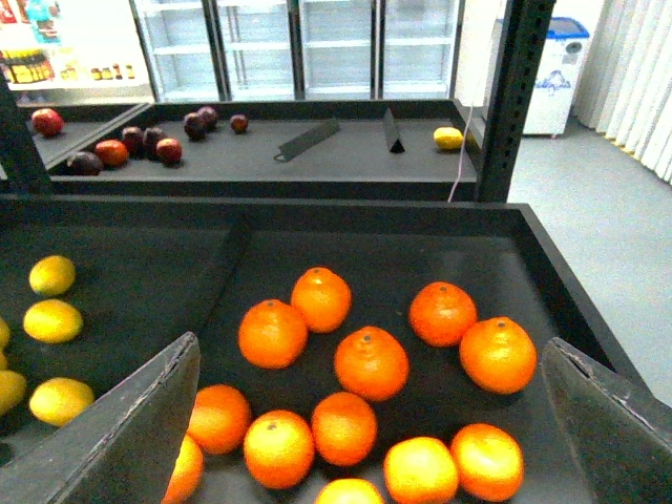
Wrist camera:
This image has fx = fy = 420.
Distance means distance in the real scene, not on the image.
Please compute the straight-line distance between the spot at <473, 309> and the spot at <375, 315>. The real-world distance between the spot at <473, 309> and the spot at <375, 315> is approximately 16.7 centimeters.
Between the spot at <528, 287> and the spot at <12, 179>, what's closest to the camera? Looking at the spot at <528, 287> and the spot at <12, 179>, what sits nearer the lens is the spot at <528, 287>.
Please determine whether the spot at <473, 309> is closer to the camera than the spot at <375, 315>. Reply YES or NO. YES
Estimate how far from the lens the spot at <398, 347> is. The distance from the camera to the spot at <398, 347> is 54.4 centimeters.
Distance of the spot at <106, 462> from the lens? In this image, the depth of the spot at <106, 462> is roughly 6.5 centimeters.
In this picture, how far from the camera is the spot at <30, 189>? In this image, the depth of the spot at <30, 189> is roughly 101.9 centimeters.
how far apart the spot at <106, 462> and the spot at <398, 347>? The straight-line distance between the spot at <106, 462> and the spot at <398, 347> is 50.1 centimeters.
